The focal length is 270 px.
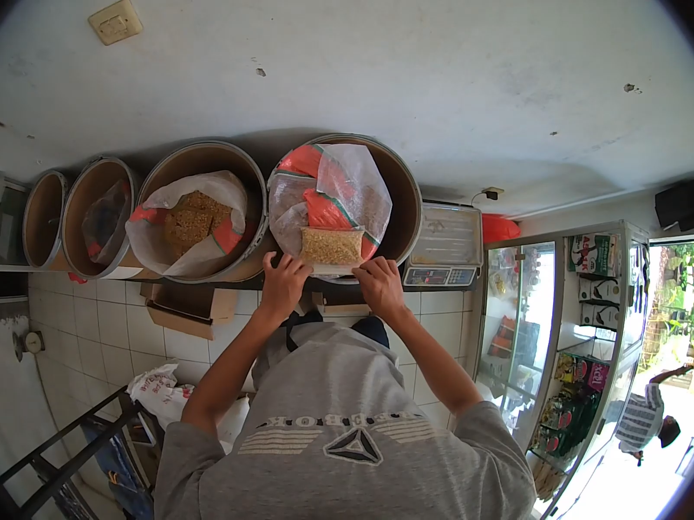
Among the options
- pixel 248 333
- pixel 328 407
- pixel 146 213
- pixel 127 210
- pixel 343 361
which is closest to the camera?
pixel 328 407

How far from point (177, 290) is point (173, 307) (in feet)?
0.345

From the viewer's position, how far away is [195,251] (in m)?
0.529

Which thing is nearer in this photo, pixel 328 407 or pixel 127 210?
pixel 328 407

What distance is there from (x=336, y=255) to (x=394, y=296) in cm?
15.3

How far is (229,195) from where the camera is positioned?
0.541 m

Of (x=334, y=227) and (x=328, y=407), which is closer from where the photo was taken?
(x=328, y=407)

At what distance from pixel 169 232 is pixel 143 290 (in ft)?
2.226

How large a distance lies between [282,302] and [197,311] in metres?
0.853

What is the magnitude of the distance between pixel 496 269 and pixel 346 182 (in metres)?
1.180

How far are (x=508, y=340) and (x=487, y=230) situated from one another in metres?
0.700

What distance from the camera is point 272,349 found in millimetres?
475

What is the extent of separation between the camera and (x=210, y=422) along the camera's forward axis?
0.316 m

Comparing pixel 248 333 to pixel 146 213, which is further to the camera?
pixel 146 213

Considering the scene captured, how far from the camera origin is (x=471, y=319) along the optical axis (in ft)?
4.830

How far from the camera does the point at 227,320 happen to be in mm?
1188

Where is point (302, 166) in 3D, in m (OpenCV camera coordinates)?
(-0.099, -0.211, 0.570)

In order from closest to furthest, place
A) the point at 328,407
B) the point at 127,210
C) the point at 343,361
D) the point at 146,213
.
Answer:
1. the point at 328,407
2. the point at 343,361
3. the point at 146,213
4. the point at 127,210

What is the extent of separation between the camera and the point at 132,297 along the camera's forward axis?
1.186m

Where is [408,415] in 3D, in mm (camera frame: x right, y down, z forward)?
(74, 185, 274)

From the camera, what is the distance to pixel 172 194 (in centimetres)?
53.0

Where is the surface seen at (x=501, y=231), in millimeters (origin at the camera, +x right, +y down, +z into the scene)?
(925, -169, 1403)

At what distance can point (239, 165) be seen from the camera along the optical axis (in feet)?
1.980
